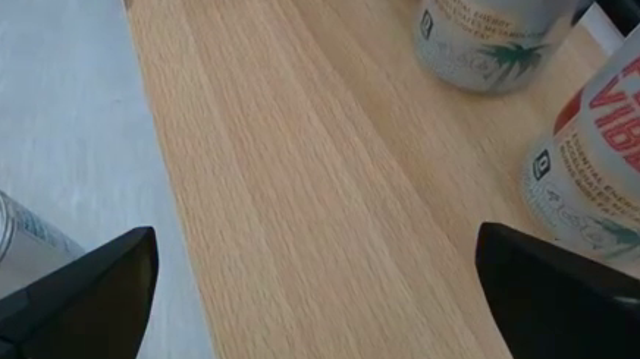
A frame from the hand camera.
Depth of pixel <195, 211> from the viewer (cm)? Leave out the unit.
18.5
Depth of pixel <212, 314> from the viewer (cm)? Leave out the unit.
17.0
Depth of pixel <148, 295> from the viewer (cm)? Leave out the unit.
9.6
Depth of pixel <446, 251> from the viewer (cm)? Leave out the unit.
18.3
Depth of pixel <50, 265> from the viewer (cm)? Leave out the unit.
22.6
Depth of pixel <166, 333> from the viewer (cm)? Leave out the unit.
30.6
